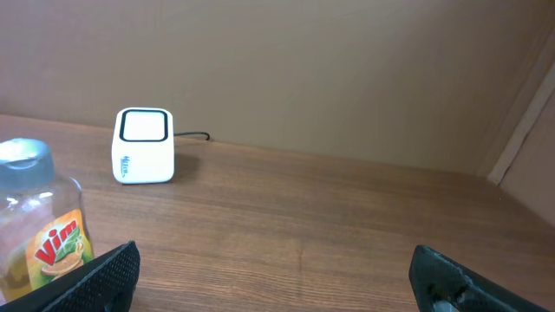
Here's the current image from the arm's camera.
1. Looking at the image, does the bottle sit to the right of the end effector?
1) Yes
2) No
2) No
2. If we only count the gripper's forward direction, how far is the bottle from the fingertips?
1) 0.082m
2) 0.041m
1) 0.082m
